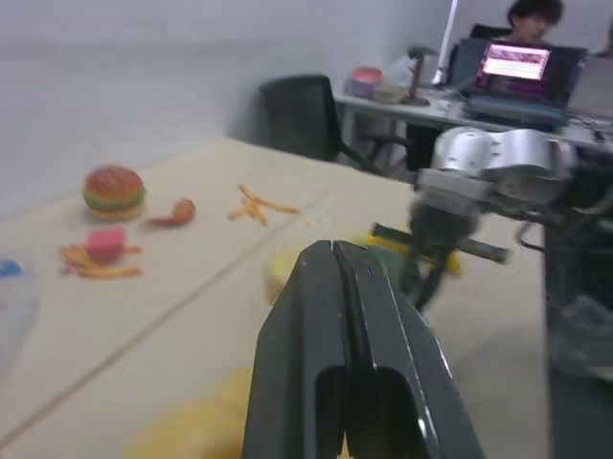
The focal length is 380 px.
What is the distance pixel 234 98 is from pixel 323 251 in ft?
2.943

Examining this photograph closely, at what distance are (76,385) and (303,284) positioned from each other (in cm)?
36.6

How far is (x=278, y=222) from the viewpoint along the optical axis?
62.6 cm

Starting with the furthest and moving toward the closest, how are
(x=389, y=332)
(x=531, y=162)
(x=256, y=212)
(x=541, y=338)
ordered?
(x=256, y=212) > (x=541, y=338) > (x=531, y=162) > (x=389, y=332)

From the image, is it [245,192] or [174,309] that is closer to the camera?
[174,309]

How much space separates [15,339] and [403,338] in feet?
1.473

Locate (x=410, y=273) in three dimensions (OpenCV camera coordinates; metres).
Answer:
(0.099, 0.040, 0.356)

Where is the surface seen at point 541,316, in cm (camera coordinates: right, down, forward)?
(28.8, 10.6, 45.6)

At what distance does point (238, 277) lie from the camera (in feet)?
1.595

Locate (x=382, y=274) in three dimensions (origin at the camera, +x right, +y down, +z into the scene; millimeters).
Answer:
(15, 9, 76)

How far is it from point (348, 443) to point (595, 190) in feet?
1.165

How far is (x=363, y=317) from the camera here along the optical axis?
64 millimetres

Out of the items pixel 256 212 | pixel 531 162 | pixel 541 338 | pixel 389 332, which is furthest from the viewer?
pixel 256 212

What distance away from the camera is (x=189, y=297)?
1.478ft

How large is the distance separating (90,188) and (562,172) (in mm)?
605

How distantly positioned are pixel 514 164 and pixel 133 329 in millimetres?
401

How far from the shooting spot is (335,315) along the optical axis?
0.208ft

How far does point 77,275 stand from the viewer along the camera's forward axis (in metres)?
0.464

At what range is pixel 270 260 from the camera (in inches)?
20.65

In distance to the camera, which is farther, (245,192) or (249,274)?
(245,192)

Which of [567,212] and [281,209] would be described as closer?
[567,212]

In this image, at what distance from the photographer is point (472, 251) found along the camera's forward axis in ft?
1.200

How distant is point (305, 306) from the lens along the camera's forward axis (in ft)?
0.210
